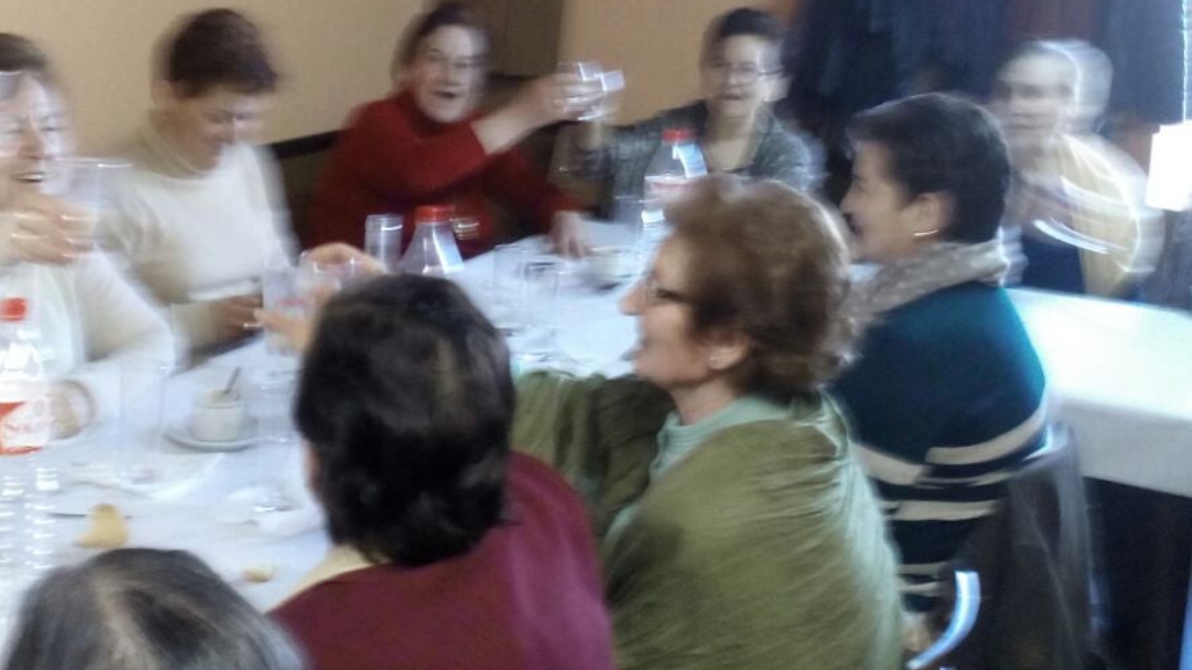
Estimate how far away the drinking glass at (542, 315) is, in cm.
302.1
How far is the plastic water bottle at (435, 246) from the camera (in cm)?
254.3
